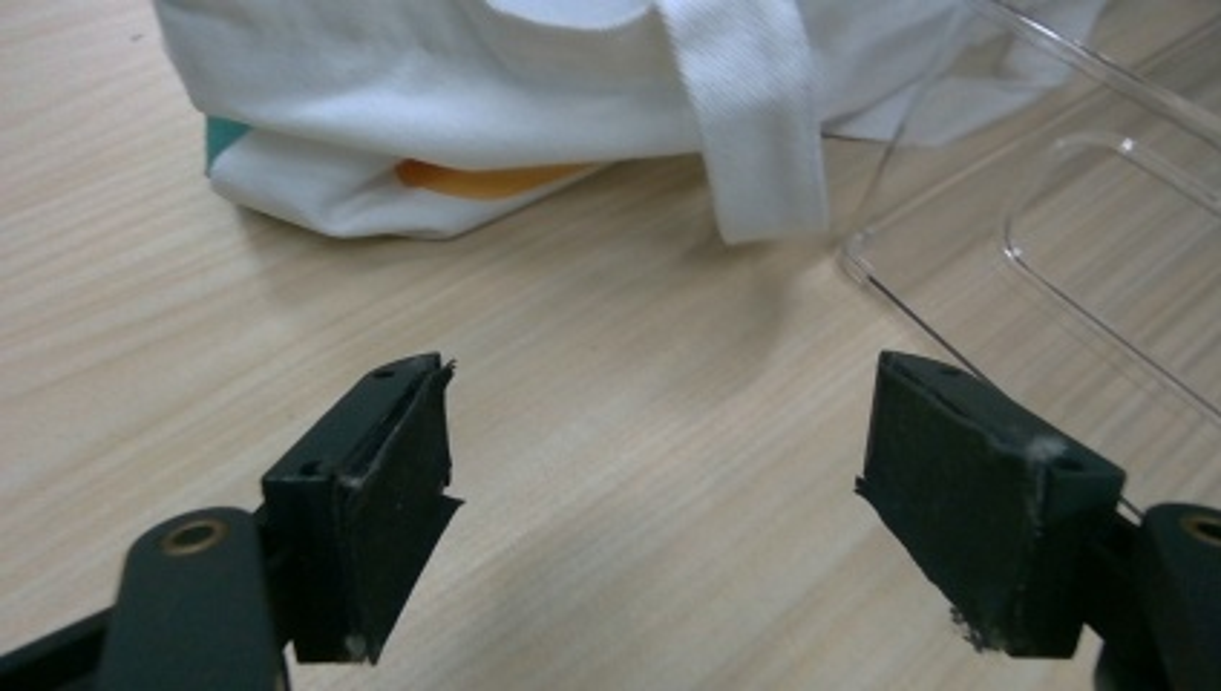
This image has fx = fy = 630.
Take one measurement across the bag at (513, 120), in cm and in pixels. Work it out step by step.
True size ≈ 21.7 cm
Opposite edges: (208, 120), (897, 120)
Apparent size = 897 − 208 = 689 px
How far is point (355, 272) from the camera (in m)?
0.177
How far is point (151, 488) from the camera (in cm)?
14.1
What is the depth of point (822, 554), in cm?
13.9
